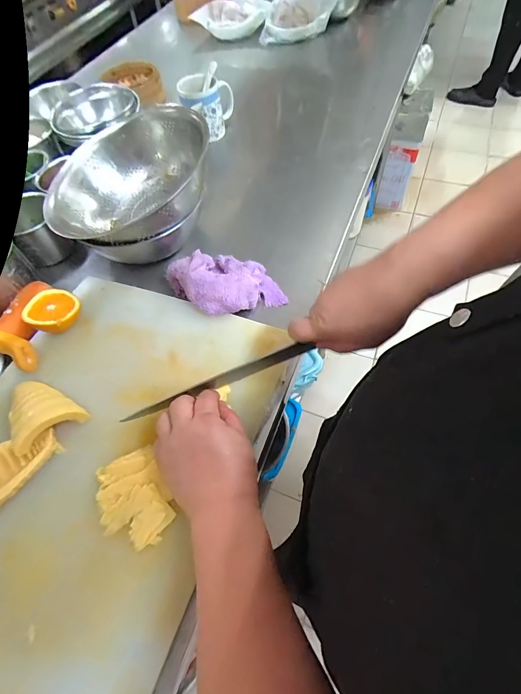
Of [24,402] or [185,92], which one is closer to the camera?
[24,402]

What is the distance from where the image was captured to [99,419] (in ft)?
1.343

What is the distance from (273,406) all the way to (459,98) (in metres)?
2.600

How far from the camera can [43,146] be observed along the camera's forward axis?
66.7 centimetres

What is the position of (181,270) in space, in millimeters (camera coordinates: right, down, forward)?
(-110, -107, 481)

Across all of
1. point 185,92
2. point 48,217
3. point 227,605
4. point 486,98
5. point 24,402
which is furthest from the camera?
point 486,98

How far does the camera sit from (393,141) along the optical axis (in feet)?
4.756

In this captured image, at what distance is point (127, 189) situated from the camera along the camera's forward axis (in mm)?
583

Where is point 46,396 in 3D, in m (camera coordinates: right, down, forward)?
(-0.254, 0.059, 0.410)

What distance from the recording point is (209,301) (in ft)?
1.565

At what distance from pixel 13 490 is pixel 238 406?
246 millimetres

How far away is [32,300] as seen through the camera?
46.9 centimetres

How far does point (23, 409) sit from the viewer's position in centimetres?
39.2

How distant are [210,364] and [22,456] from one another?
22.9 cm

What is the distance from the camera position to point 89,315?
501 millimetres

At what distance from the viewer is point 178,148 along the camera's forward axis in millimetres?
555

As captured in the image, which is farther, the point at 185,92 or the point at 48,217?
the point at 185,92

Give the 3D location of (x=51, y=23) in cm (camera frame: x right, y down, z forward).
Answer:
(-99.7, -154.2, 165.0)

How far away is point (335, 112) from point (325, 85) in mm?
118

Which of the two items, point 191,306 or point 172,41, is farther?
point 172,41

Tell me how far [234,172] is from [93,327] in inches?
21.01

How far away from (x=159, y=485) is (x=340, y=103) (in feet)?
4.193

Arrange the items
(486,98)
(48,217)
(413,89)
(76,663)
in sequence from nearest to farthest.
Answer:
1. (76,663)
2. (48,217)
3. (413,89)
4. (486,98)
